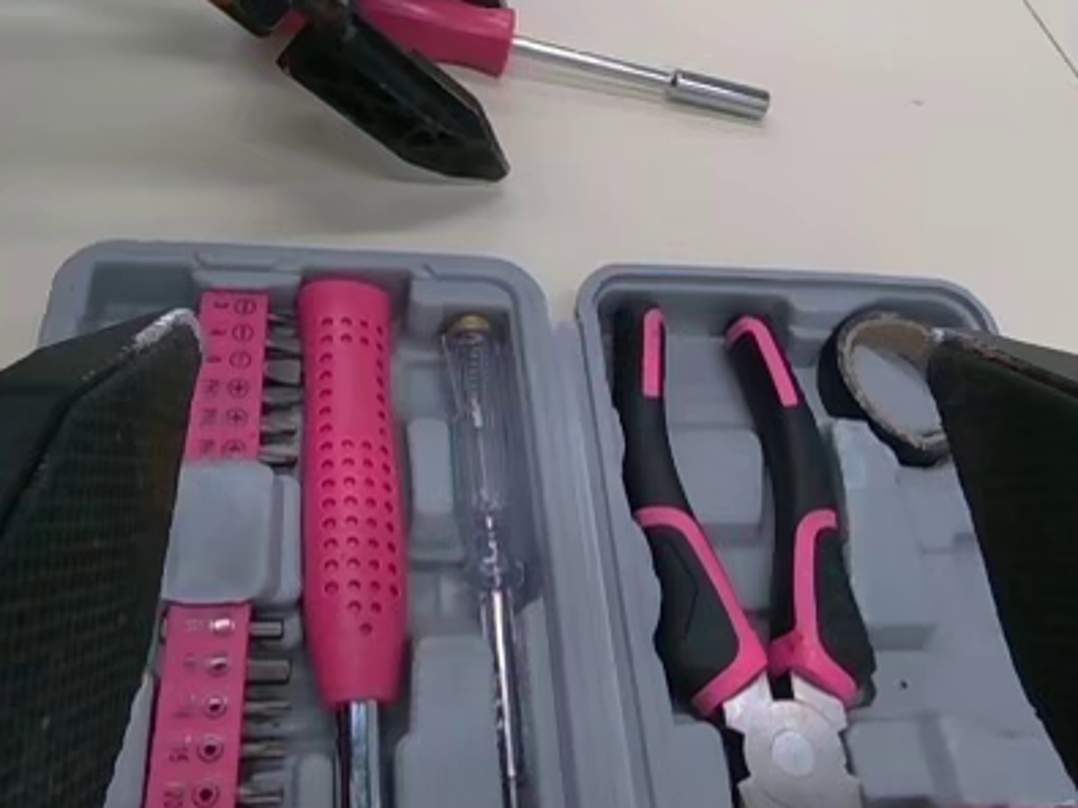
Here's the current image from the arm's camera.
Is the screwdriver at x=451, y=31 at a larger or smaller distance from the camera than the pink perforated handle at x=356, y=555? Say farther or closer. farther
relative to the screwdriver at x=451, y=31, is the pink perforated handle at x=356, y=555 down or up in the photo down
Does the pink perforated handle at x=356, y=555 measure narrower than 0.9 cm? no
